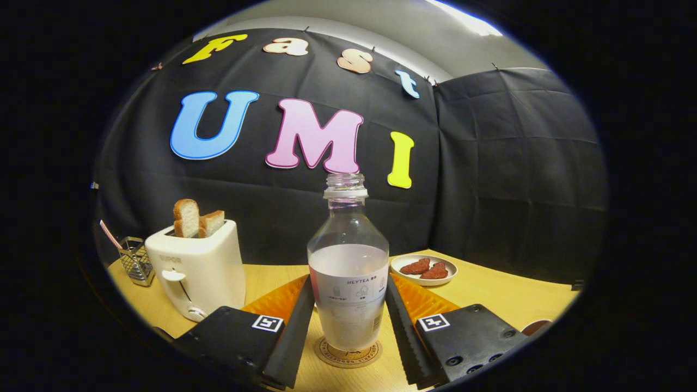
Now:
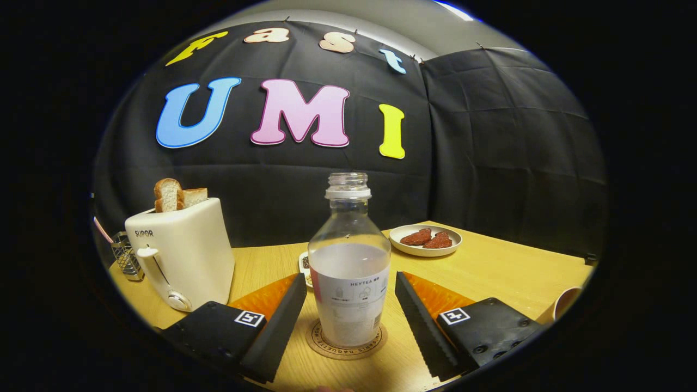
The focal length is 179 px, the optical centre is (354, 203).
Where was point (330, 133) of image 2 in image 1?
[342, 161]
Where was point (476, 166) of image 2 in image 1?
[479, 196]
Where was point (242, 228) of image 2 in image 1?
[253, 247]
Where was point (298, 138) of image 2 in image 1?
[311, 164]
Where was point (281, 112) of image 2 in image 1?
[296, 135]
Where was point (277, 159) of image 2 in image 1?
[290, 183]
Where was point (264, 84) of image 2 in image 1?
[282, 103]
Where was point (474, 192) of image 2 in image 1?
[475, 221]
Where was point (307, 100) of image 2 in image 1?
[322, 124]
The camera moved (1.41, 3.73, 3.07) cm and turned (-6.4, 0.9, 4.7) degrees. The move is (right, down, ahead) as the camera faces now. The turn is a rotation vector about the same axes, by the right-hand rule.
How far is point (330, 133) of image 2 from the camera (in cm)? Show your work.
In image 1: (342, 161)
Lens distortion: too large to triangulate
Depth ≈ 56.9 cm
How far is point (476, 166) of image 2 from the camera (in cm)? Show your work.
In image 1: (479, 196)
Lens distortion: too large to triangulate
Depth ≈ 80.6 cm
